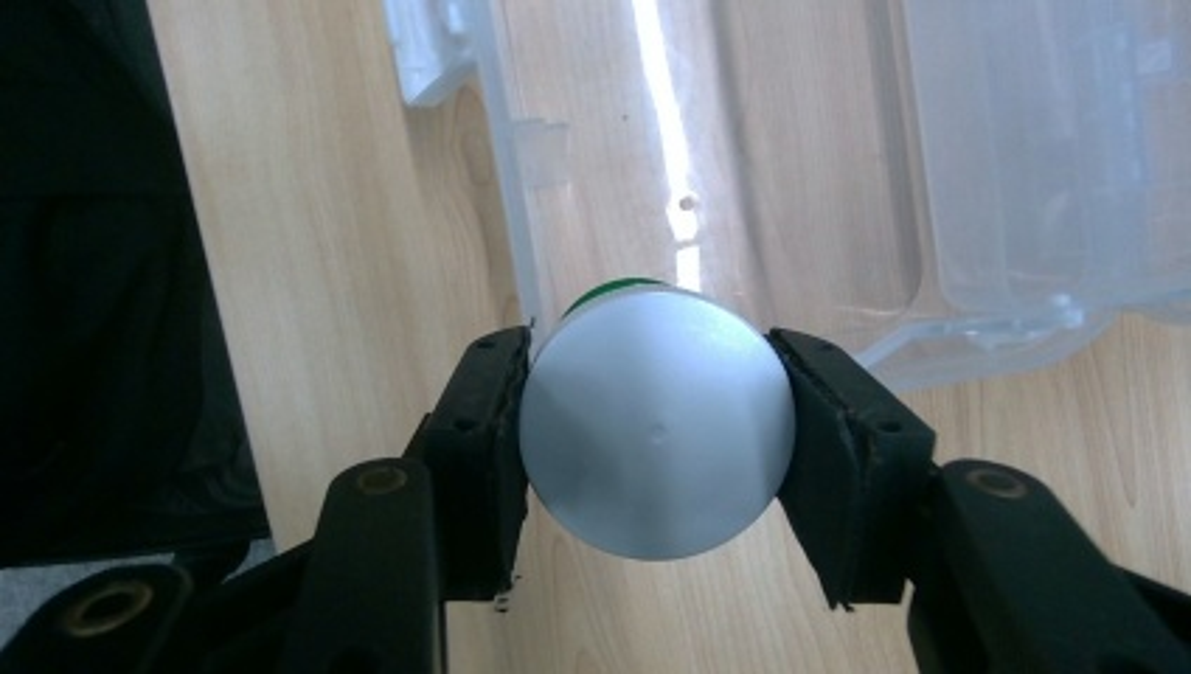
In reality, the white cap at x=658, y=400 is 3.8 centimeters wide.
